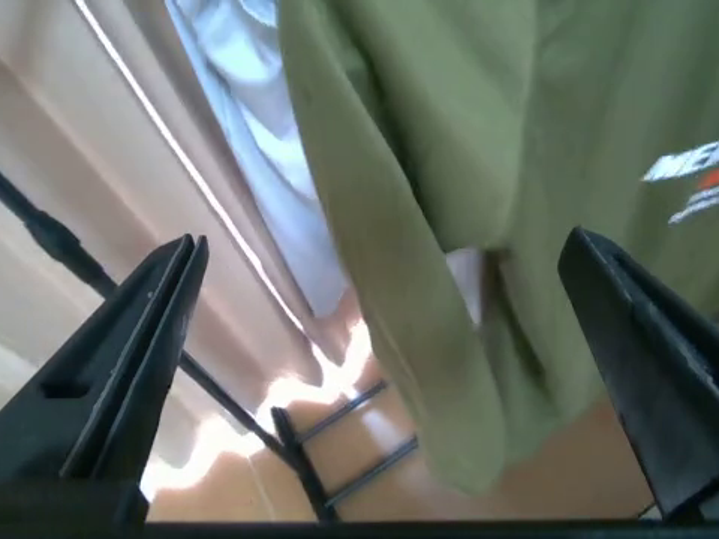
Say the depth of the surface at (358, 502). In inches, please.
~41.7 inches.

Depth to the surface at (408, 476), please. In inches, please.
~41.8 inches.

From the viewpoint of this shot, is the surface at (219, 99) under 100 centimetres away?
Yep.

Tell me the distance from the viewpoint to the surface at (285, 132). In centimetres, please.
~66.2 centimetres.

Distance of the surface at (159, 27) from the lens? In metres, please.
~0.573 metres.

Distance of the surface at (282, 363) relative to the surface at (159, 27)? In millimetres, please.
~807 millimetres.

